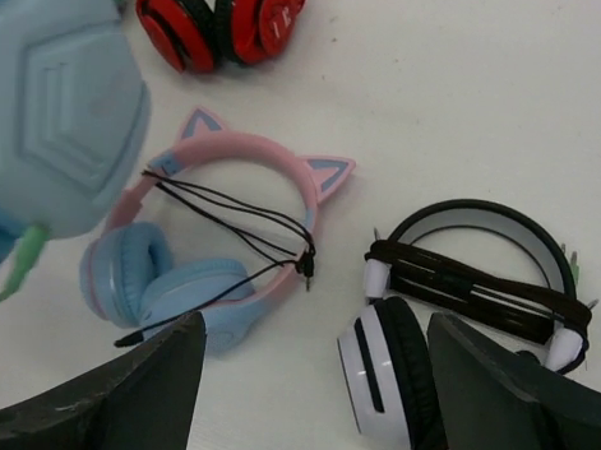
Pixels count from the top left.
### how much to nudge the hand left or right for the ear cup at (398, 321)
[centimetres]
right 5.0

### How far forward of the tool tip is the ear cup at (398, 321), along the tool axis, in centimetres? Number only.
8.8

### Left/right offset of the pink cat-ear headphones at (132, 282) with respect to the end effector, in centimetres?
left 13.7

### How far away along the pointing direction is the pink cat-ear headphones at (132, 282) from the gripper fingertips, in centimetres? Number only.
14.4

